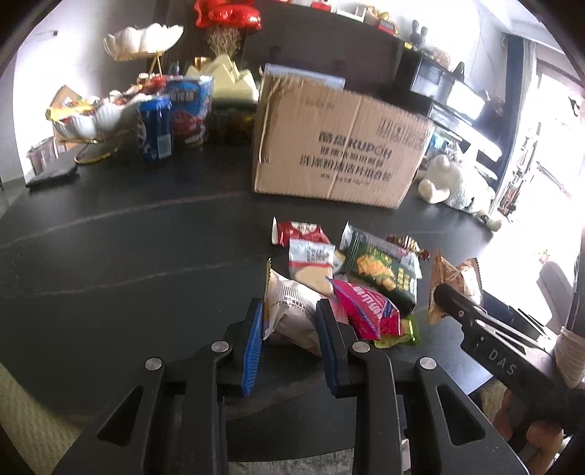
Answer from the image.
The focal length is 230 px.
The z-distance from the camera to the spot at pixel [326, 432] is 114 mm.
Of the spot at pixel [323, 178] and the spot at pixel [382, 323], the lower depth value goes to the spot at pixel [382, 323].
The spot at pixel [242, 307] appears at a camera distance of 173 mm.
Straight-line distance, the spot at pixel [292, 159] to the spot at pixel [326, 432]: 269 mm.
The distance between the lens and the spot at pixel [248, 77] is 411 mm.
From the lens, the spot at pixel [367, 333] is about 124 mm away.
The depth of the spot at pixel [292, 159] is 252 mm.
